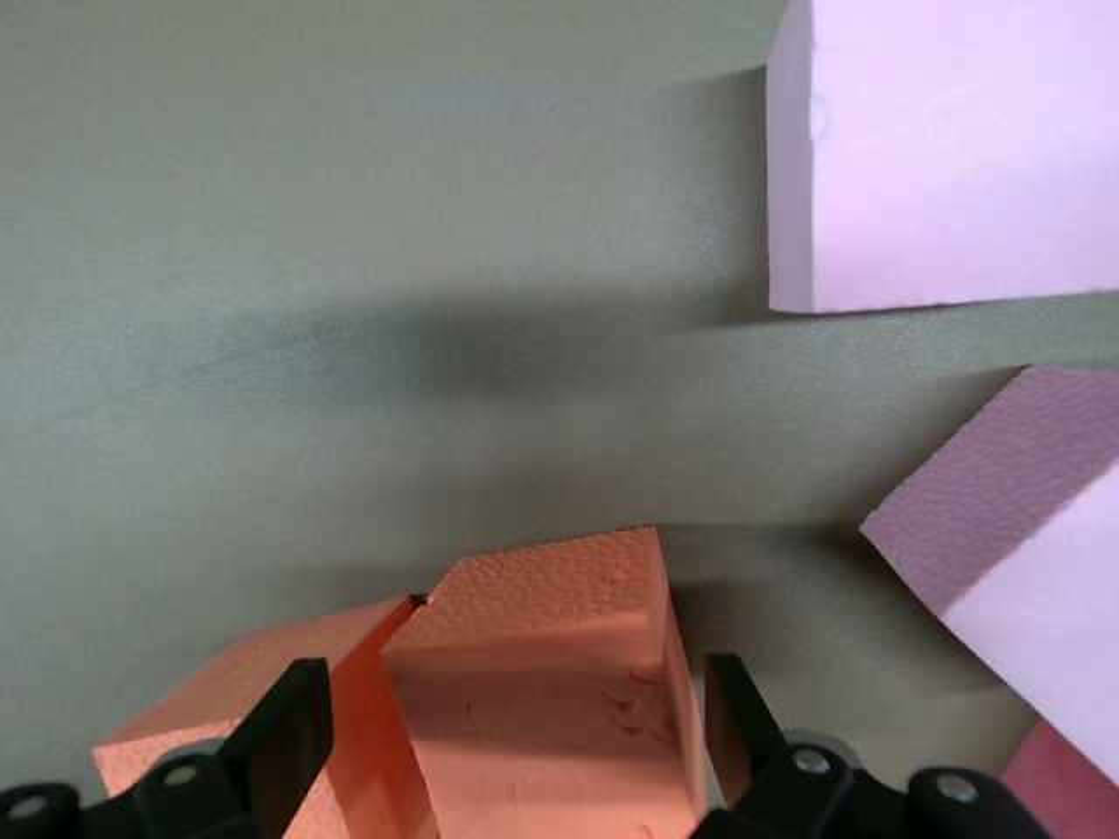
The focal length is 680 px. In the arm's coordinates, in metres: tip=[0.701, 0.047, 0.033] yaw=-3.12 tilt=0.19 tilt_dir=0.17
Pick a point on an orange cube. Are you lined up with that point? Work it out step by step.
Orange cube: at (534, 701)
Where the gripper would land: (519, 668)
Gap right in the image ~ 0.008 m
Gap up in the image ~ 0.003 m
Image right, in the arm's axes = (cos(yaw), sin(yaw)) = (cos(-3.12), sin(-3.12)) = (-1.000, -0.022)
Image up, in the arm's axes = (-sin(yaw), cos(yaw)) = (0.022, -1.000)
Move = gap right * image right + gap up * image up = 0.008 * (-1.000, -0.022) + 0.003 * (0.022, -1.000) = (-0.008, -0.003) m
Target = tip + move = (0.701, 0.047) + (-0.008, -0.003) = (0.693, 0.044) m
Distance to move = sqrt((-0.008)**2 + (-0.003)**2) = 0.009 m
Lined up (within 0.02 m)? 0.009 < 0.02, so yes
